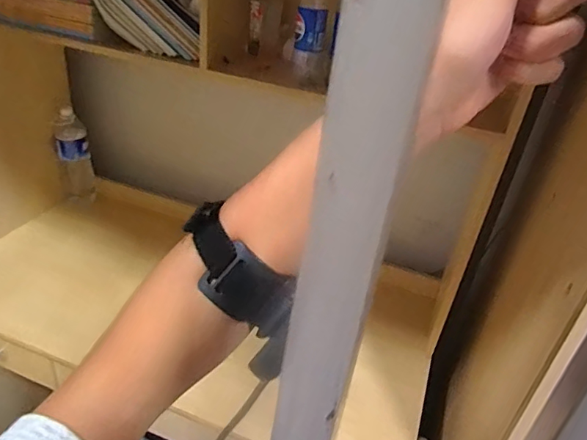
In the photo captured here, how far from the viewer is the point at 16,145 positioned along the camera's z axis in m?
1.22

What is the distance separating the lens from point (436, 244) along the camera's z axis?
1299 mm

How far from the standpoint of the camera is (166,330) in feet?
0.90

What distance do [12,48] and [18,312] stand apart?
671 millimetres

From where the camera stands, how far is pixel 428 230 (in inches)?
50.99

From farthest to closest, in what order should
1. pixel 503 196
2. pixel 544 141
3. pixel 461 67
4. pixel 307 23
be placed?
pixel 503 196
pixel 544 141
pixel 307 23
pixel 461 67

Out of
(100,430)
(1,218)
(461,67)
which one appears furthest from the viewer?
(1,218)

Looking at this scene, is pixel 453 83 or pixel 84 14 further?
pixel 84 14

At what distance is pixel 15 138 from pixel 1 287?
15.43 inches

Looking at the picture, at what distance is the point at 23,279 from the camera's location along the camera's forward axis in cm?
131.1

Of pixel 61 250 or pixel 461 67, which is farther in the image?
pixel 61 250

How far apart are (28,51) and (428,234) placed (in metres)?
1.10

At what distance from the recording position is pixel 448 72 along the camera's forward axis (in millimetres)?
229

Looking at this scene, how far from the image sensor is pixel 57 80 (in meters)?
1.27

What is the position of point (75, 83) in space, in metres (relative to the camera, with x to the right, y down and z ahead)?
(-0.603, -0.377, 1.335)

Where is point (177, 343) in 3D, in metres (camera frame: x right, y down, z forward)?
(-0.067, 0.071, 0.278)

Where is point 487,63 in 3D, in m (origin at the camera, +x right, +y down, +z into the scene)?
(0.095, -0.077, 0.235)

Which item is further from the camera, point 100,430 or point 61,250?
point 61,250

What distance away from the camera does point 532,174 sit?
1.04 m

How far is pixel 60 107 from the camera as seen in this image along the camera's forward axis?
1323 mm

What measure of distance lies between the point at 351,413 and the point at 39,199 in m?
1.03

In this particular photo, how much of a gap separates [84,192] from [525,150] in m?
1.23

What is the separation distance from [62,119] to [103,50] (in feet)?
1.13
